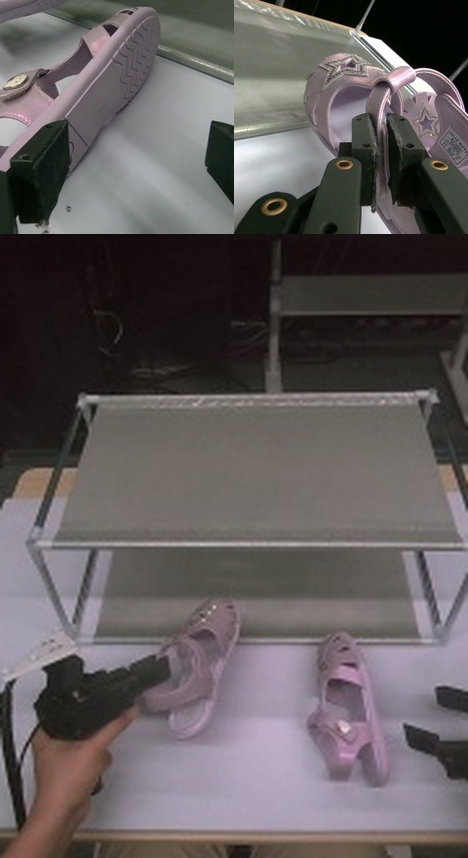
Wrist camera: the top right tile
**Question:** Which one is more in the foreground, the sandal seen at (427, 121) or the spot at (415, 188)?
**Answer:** The spot at (415, 188).

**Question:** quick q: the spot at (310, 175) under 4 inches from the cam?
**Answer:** No.

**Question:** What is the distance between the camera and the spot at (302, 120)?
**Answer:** ~8.4 inches.

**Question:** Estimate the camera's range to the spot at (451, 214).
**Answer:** ~2.0 inches.

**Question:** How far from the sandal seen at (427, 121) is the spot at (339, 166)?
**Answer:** ~8.4 inches.

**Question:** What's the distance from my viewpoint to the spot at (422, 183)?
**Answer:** ~2.7 inches.

